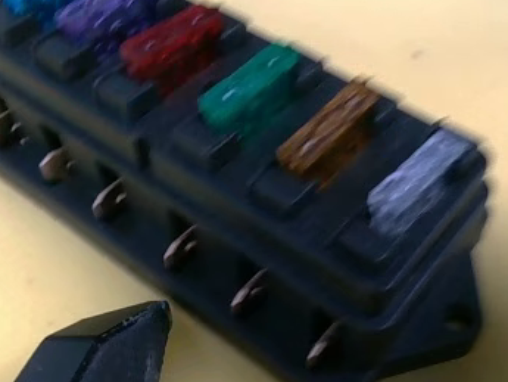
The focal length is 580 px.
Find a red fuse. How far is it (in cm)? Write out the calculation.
Location: (175, 47)
Opposite edges: (163, 22), (191, 76)
Size in the image = √((191 − 163)² + (76 − 22)²) = 61 px
Actual size ≈ 1.1 cm
Distance = focal length × actual size ÷ size in the image = 580 × 1.1 ÷ 61 = 10.5 cm
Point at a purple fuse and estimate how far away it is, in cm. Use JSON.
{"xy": [117, 9], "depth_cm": 10.6}
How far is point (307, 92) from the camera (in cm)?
10.3
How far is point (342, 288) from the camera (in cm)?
8.4
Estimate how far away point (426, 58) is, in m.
0.154
